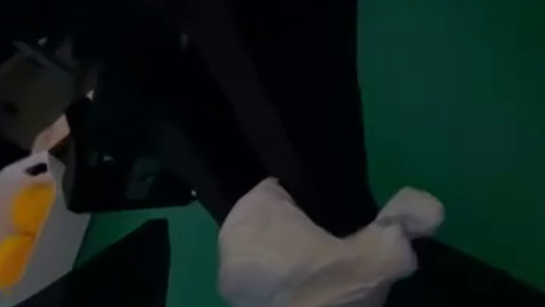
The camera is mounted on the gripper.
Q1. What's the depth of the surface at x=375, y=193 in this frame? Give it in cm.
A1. 34.1 cm

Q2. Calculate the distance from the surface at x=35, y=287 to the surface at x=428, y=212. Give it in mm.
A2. 487 mm

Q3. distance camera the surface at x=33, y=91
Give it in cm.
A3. 339.6 cm

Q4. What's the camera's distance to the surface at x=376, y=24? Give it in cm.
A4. 43.3 cm

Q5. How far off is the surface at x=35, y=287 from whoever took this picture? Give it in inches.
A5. 18.7 in

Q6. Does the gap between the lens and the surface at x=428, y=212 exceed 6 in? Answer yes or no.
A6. no

